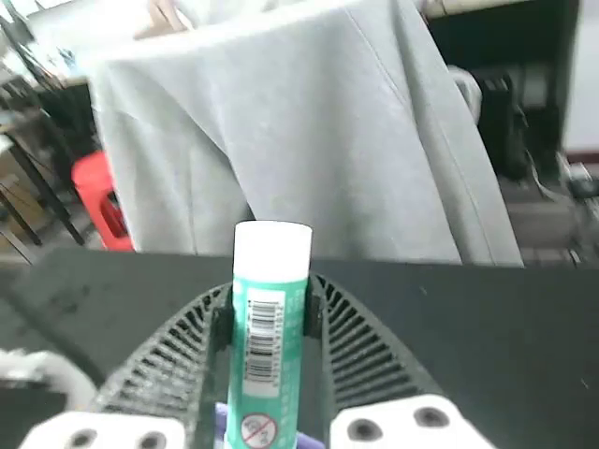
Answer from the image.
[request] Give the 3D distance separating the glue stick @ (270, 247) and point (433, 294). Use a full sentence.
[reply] The straight-line distance between the glue stick @ (270, 247) and point (433, 294) is 13.2 in.
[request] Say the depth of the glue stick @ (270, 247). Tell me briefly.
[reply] The scene depth at the glue stick @ (270, 247) is 4.7 in.
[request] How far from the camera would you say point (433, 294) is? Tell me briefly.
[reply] The camera is separated from point (433, 294) by 16.3 in.
